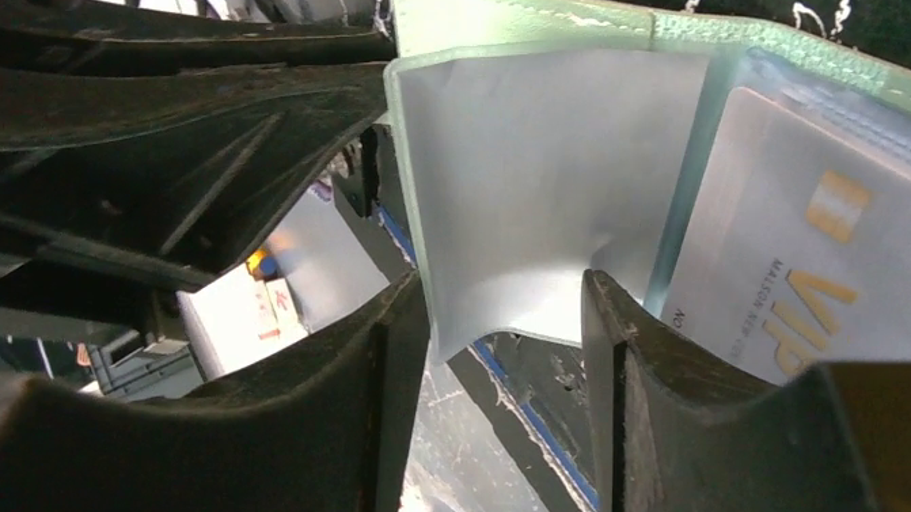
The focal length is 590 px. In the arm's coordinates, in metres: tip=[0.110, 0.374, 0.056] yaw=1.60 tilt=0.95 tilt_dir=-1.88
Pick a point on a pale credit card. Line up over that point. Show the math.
Pale credit card: pixel (846, 265)
Going straight down, the gripper lands at: (522, 270)
Gap right in the picture ≈ 0.066 m
Gap up in the picture ≈ 0.036 m
Picture right, in the arm's axes = (cos(yaw), sin(yaw)) = (cos(1.60), sin(1.60)) = (-0.029, 1.000)
Picture up, in the arm's axes = (-sin(yaw), cos(yaw)) = (-1.000, -0.029)
Move = gap right × picture right + gap up × picture up = 0.066 × (-0.029, 1.000) + 0.036 × (-1.000, -0.029) = (-0.038, 0.065) m
Goal = tip + move = (0.110, 0.374) + (-0.038, 0.065) = (0.072, 0.439) m
Length of the move = √((-0.038)² + 0.065²) = 0.075 m
Lined up before moving (within 0.02 m)? 0.075 ≥ 0.02, so no
